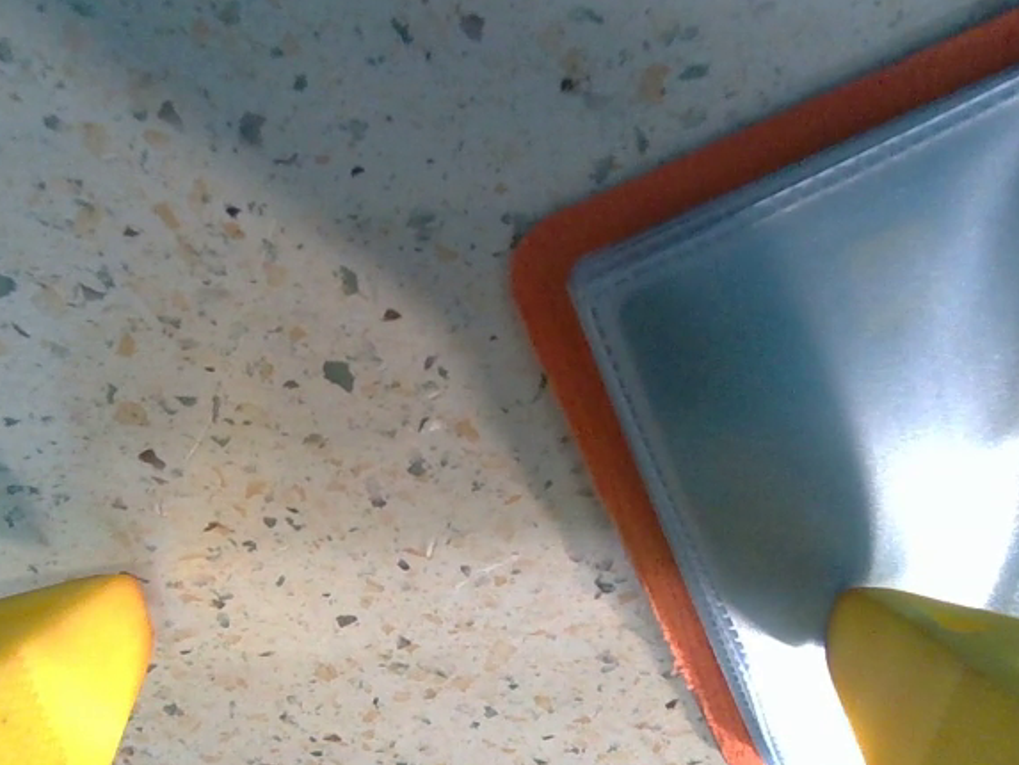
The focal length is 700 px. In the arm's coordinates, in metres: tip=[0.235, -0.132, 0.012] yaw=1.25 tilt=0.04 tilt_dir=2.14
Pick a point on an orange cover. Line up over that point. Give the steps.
Orange cover: at (1014, 36)
Where the gripper would land: (487, 590)
Error right in the image ≈ 0.050 m
Error up in the image ≈ 0.071 m
Image right, in the arm's axes = (cos(yaw), sin(yaw)) = (cos(1.25), sin(1.25)) = (0.315, 0.949)
Image up, in the arm's axes = (-sin(yaw), cos(yaw)) = (-0.949, 0.315)
Move = error right · image right + error up · image up = 0.050 · (0.315, 0.949) + 0.071 · (-0.949, 0.315) = (-0.052, 0.070) m
New position = tip + move = (0.235, -0.132) + (-0.052, 0.070) = (0.183, -0.062) m
Distance to move = √((-0.052)² + 0.070²) = 0.087 m
Already lined up (within 0.02 m)? 0.087 ≥ 0.02, so no
